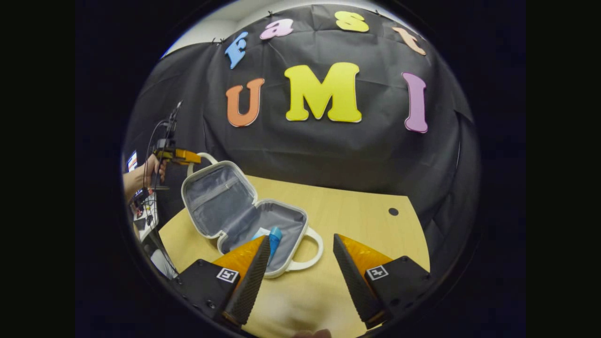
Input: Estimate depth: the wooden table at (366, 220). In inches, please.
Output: Around 20.3 in
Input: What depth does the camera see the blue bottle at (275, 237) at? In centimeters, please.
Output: Around 41.5 cm
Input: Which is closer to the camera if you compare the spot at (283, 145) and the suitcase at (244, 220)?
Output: The suitcase at (244, 220)
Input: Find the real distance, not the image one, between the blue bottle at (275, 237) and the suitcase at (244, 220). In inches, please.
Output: Around 4.8 in
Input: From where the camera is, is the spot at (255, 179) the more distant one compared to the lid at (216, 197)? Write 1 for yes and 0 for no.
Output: 1
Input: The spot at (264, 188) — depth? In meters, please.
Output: Around 0.796 m
